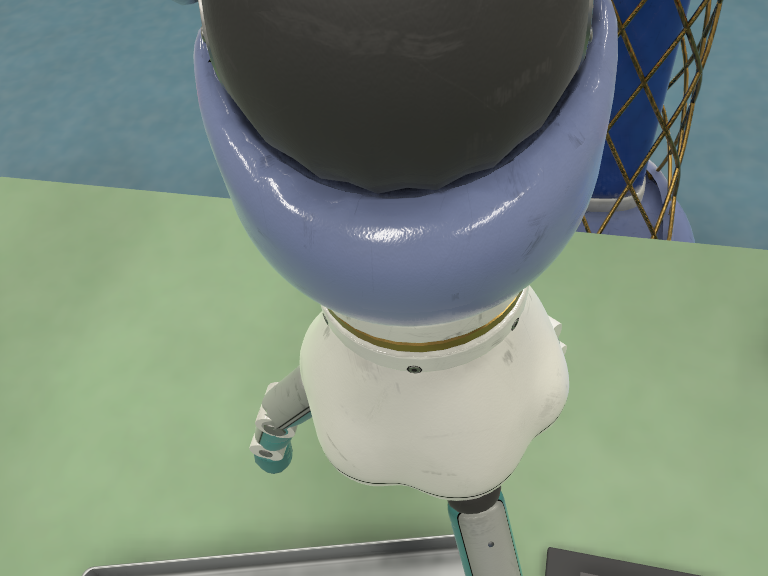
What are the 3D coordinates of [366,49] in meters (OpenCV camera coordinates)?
(-0.003, -0.035, 0.104)

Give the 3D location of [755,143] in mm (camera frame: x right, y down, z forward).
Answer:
(989, -385, 1886)

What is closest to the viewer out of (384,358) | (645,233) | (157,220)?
(384,358)

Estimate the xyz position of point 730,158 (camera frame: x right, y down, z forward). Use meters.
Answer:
(0.911, -0.341, 1.864)

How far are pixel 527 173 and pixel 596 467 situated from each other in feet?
1.775

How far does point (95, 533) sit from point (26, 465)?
0.357ft

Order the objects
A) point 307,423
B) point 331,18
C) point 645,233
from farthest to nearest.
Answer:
point 645,233 > point 307,423 > point 331,18

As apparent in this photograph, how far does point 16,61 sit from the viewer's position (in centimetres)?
249.3

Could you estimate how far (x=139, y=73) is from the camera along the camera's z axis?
2372 mm

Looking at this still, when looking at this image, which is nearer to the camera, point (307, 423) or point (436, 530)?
point (436, 530)

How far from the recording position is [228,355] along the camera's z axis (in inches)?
28.60

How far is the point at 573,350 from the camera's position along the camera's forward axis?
0.687 m

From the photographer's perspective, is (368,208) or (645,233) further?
(645,233)

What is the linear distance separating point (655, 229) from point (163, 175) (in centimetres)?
137.1

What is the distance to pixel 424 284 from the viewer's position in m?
0.135

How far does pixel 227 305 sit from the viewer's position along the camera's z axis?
30.11 inches

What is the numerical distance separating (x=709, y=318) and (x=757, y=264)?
89mm

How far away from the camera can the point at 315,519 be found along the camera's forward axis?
61.6cm

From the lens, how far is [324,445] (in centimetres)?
22.5

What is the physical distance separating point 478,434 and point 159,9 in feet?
9.032

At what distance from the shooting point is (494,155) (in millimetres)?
126

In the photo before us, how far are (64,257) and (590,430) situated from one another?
0.616 metres

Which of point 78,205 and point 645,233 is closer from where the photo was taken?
point 78,205
